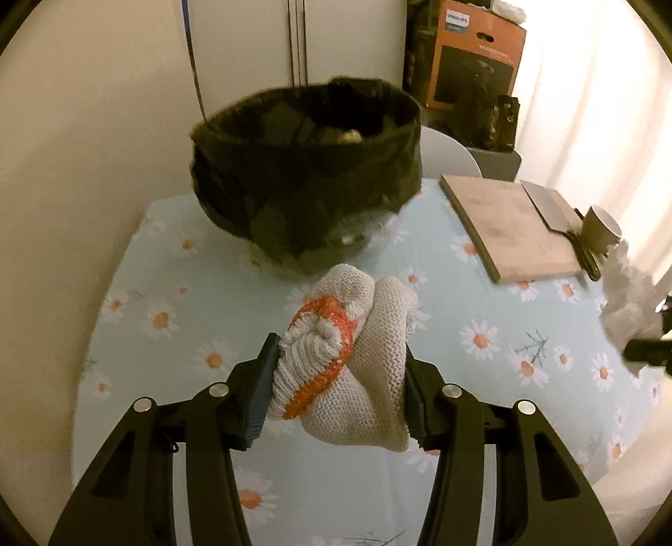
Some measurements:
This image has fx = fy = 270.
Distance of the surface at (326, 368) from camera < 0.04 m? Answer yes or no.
no
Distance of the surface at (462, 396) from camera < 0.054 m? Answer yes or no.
no
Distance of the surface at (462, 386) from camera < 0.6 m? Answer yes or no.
yes
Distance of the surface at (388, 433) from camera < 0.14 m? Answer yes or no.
yes
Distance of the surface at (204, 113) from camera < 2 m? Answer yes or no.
yes
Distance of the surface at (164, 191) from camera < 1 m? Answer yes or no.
yes
